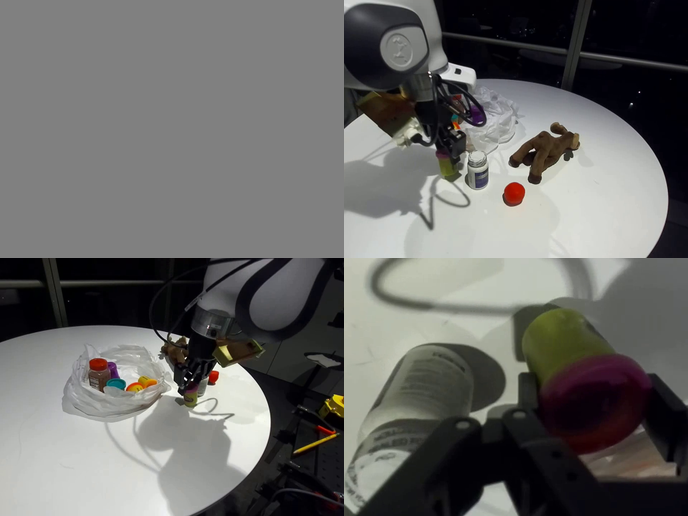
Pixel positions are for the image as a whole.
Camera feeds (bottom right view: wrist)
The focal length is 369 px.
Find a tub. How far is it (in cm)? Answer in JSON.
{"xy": [567, 348], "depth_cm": 15.5}
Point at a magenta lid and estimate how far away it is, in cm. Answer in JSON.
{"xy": [596, 404], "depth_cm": 14.8}
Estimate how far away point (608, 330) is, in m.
0.209
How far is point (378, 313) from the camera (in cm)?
20.1
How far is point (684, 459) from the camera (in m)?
0.118
